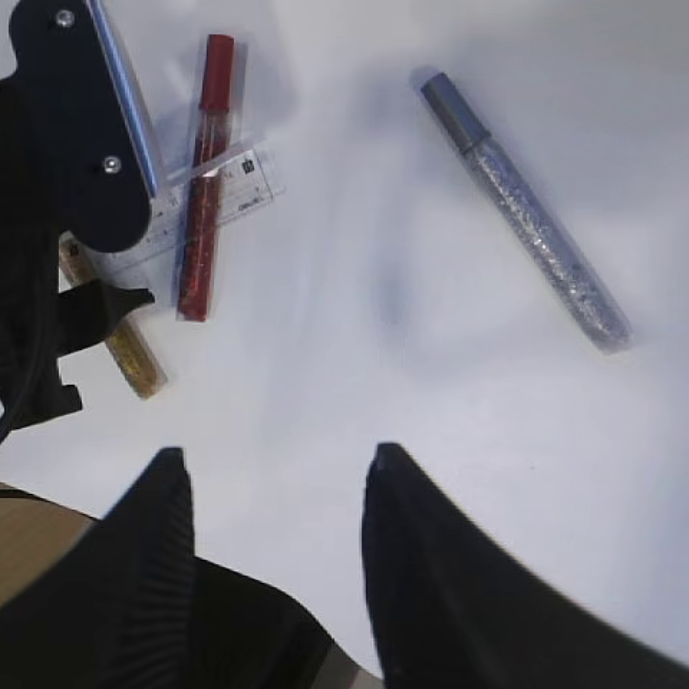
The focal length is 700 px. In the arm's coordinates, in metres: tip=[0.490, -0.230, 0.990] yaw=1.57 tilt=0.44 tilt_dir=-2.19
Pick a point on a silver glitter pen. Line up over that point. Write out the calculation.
Silver glitter pen: pixel (528, 216)
Going straight down, the gripper lands at: (428, 299)
Gap right in the image ≈ 0.038 m
Gap up in the image ≈ 0.036 m
Image right, in the arm's axes = (cos(yaw), sin(yaw)) = (cos(1.57), sin(1.57)) = (0.001, 1.000)
Image up, in the arm's axes = (-sin(yaw), cos(yaw)) = (-1.000, 0.001)
Move = gap right × image right + gap up × image up = 0.038 × (0.001, 1.000) + 0.036 × (-1.000, 0.001) = (-0.036, 0.038) m
Goal = tip + move = (0.490, -0.230) + (-0.036, 0.038) = (0.454, -0.192) m
Distance to move = √((-0.036)² + 0.038²) = 0.052 m
Lined up before the move (within 0.02 m)? 0.052 ≥ 0.02, so no
